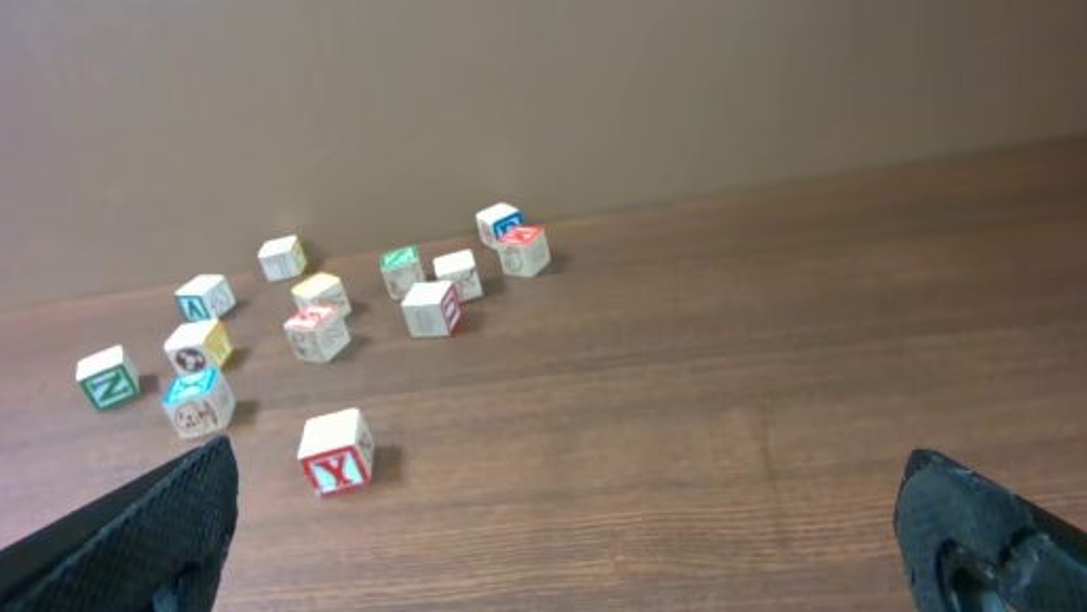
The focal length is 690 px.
the cube at (336,440) aperture needed: 1.4 inches
